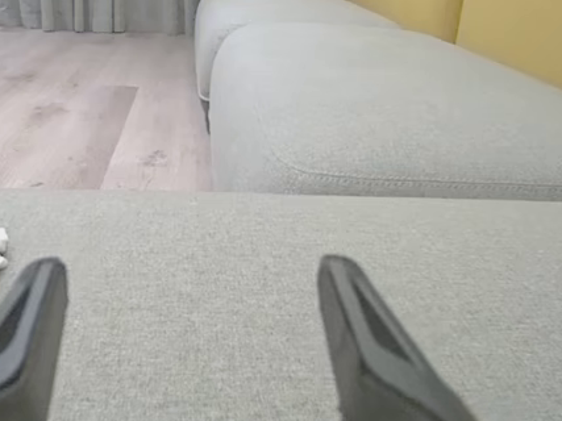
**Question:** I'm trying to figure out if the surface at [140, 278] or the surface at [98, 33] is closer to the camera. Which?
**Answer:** the surface at [140, 278]

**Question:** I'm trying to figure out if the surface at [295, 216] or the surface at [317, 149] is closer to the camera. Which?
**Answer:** the surface at [295, 216]

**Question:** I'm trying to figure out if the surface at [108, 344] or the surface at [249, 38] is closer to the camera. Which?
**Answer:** the surface at [108, 344]

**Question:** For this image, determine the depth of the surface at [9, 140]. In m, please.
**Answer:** about 1.691 m

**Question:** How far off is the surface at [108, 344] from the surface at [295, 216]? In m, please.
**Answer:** about 0.195 m

